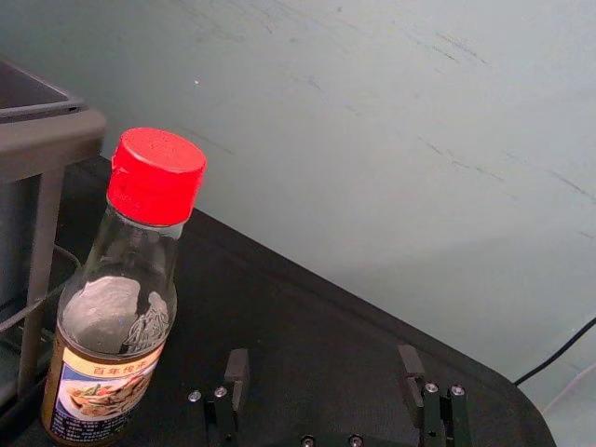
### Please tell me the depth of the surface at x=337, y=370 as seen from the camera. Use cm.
approximately 31.1 cm

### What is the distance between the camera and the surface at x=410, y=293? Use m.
approximately 0.731 m

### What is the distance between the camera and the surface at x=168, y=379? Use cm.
approximately 24.1 cm

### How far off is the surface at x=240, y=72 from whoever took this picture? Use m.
approximately 0.630 m

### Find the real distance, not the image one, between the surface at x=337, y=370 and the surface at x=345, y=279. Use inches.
approximately 17.6 in

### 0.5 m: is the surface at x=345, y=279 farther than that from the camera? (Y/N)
Y

